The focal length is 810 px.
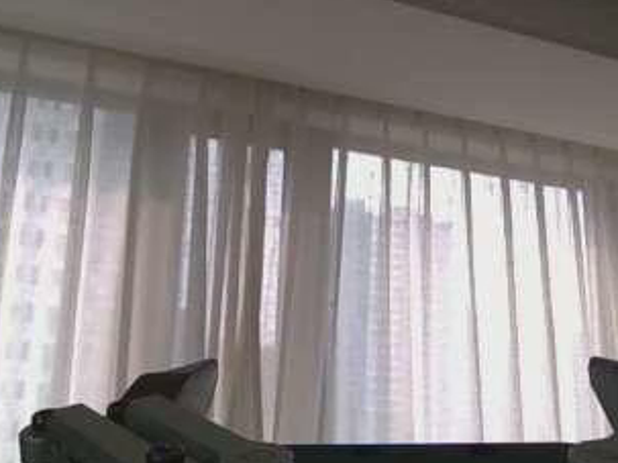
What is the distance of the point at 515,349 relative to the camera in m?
2.969

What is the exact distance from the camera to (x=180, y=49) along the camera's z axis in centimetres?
241.9

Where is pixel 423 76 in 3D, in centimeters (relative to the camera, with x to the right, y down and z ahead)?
(36.1, -49.1, 249.7)

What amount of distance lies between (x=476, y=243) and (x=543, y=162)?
1.674 feet

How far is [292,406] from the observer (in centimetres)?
262.9

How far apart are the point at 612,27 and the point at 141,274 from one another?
1589 millimetres

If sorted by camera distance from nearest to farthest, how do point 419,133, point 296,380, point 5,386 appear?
point 5,386 → point 296,380 → point 419,133

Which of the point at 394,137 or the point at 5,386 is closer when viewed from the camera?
the point at 5,386

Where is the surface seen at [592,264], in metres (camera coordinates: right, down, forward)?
(1.160, 0.132, 3.225)

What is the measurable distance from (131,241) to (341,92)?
837 mm

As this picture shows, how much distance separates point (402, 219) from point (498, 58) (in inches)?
31.89

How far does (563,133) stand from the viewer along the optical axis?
2.944 metres

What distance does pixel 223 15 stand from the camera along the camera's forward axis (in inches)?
84.90

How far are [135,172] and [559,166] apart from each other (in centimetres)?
173.4

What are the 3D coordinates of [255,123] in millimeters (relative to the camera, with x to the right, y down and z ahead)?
(-179, -374, 2767)

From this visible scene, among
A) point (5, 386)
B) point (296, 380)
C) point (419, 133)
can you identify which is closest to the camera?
point (5, 386)

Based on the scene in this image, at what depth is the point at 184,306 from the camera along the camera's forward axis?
8.332 ft

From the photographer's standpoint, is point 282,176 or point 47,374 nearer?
point 47,374

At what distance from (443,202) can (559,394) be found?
2.790 ft

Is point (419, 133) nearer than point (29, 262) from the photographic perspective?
No

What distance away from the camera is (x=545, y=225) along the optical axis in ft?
10.375

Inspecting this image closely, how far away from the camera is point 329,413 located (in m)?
2.672

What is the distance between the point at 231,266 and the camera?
2.622 m
